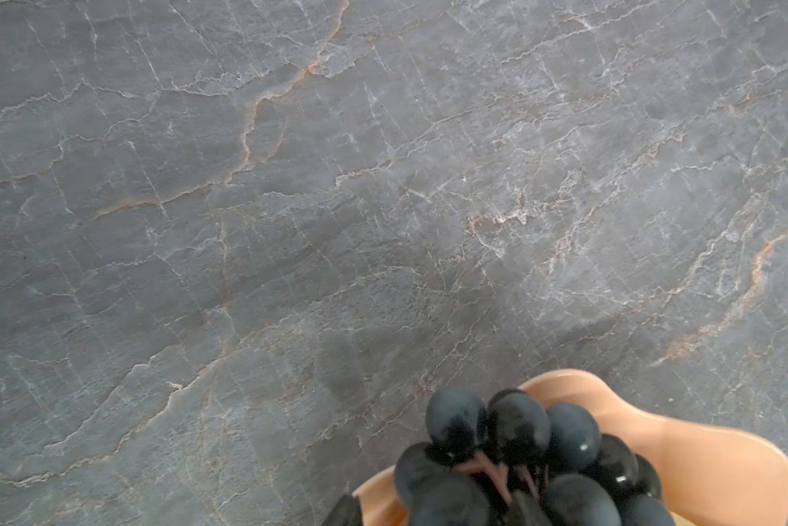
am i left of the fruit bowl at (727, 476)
yep
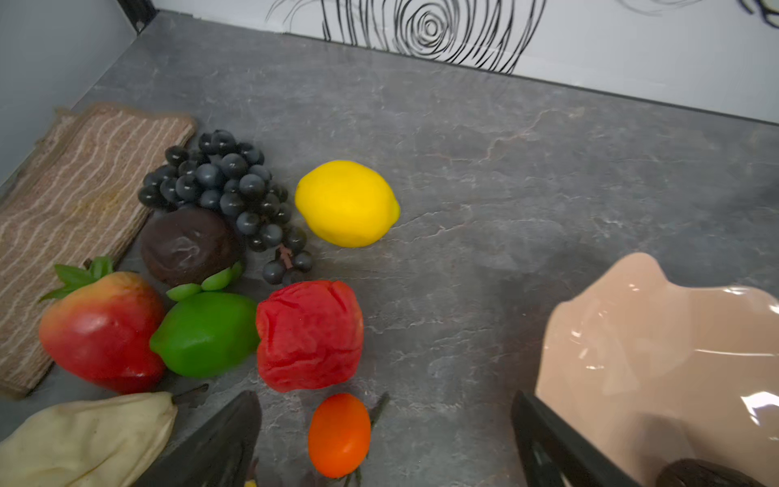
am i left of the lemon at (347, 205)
nope
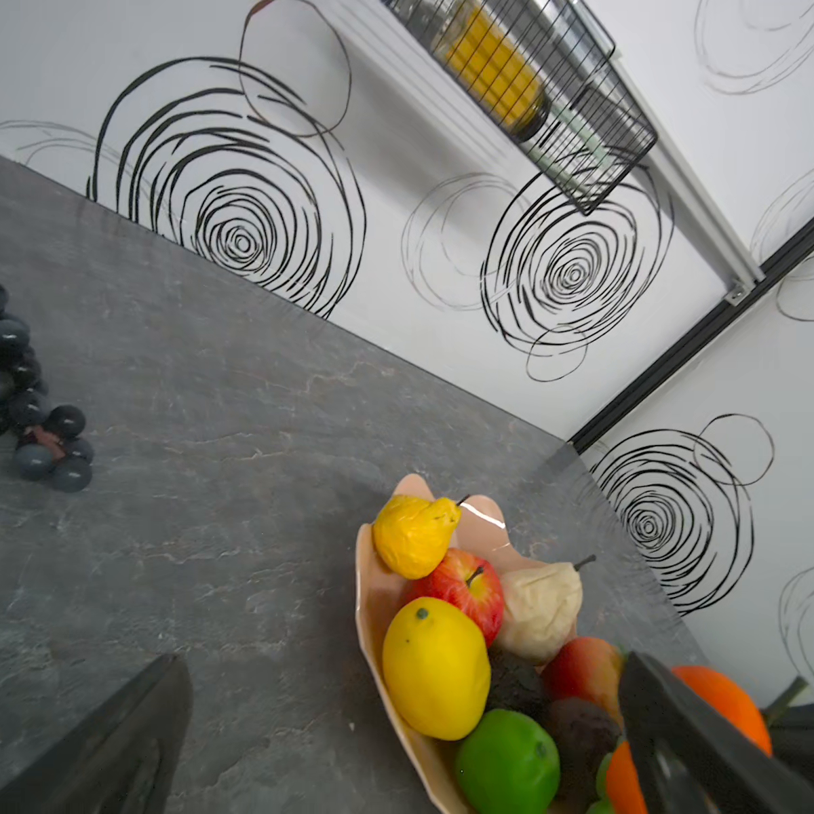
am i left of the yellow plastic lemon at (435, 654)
yep
